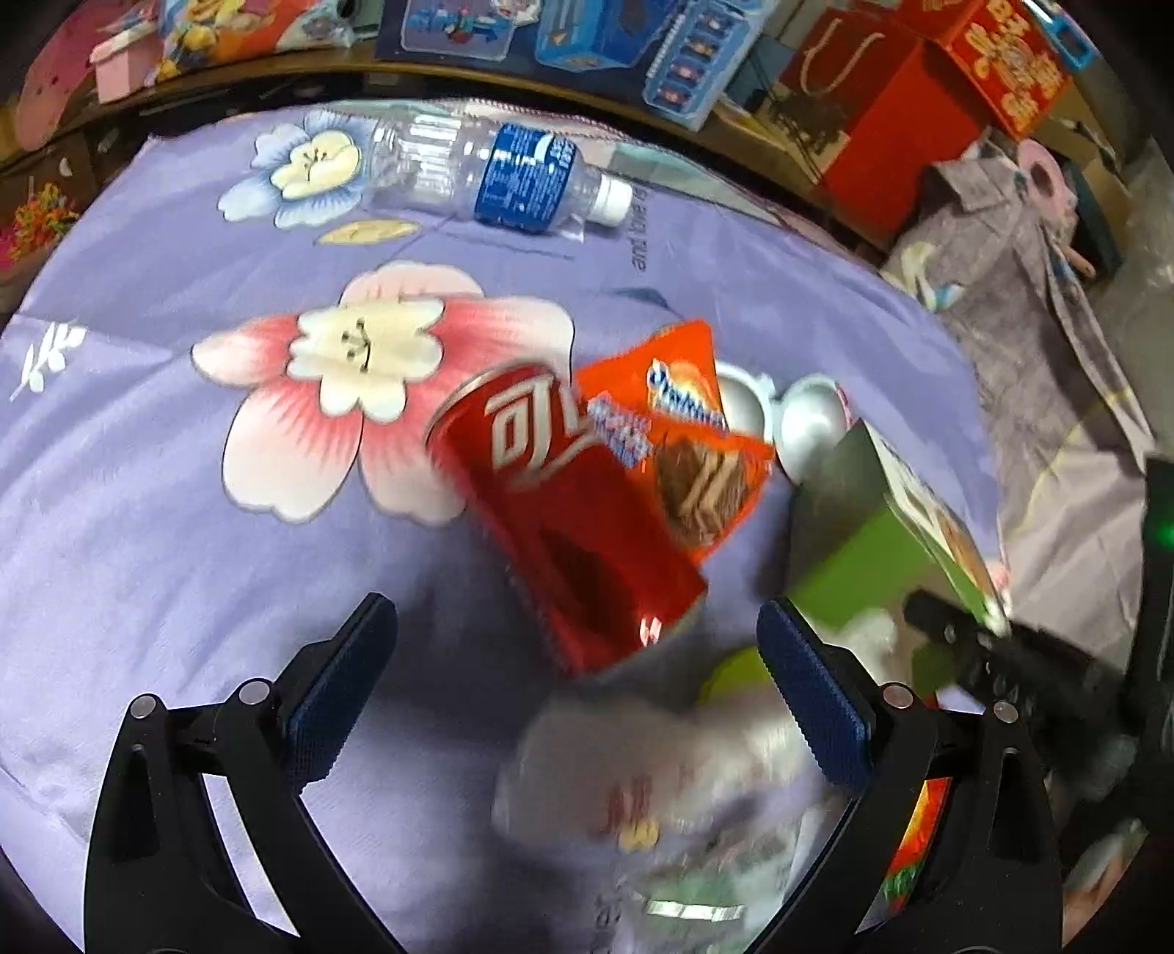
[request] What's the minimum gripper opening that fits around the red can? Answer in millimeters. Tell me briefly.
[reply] The estimated width of the red can is 40mm.
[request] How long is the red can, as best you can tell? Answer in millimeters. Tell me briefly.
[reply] The estimate for the length of the red can is 91mm.
